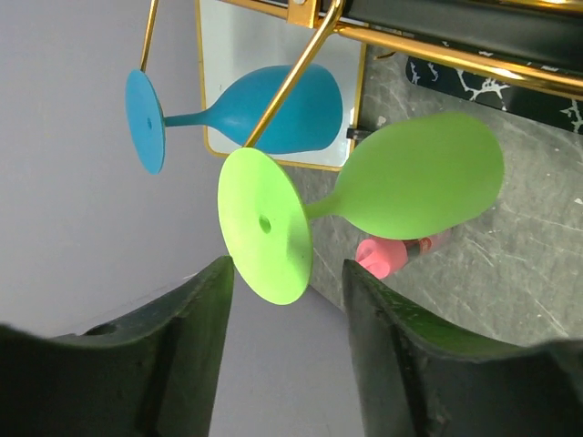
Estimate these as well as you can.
Question: What distance is there between the point at (290, 210) and the point at (291, 157)?
1: 16.7 cm
2: 34.5 cm
3: 71.5 cm
4: 148.0 cm
Answer: 2

Question: Depth to the point at (363, 228), please.
1: 21.2 cm
2: 38.4 cm
3: 11.7 cm
Answer: 1

Question: Estimate the distance from the camera to the point at (290, 210).
1: 26.4 cm
2: 14.6 cm
3: 8.0 cm
4: 4.4 cm
Answer: 2

Question: Distance of the point at (359, 16) from the lens?
1: 7.1 cm
2: 11.1 cm
3: 17.4 cm
Answer: 2

Question: How much is the distance from the point at (64, 311) to the point at (359, 16)?
1: 63.0 cm
2: 144.0 cm
3: 95.3 cm
Answer: 1

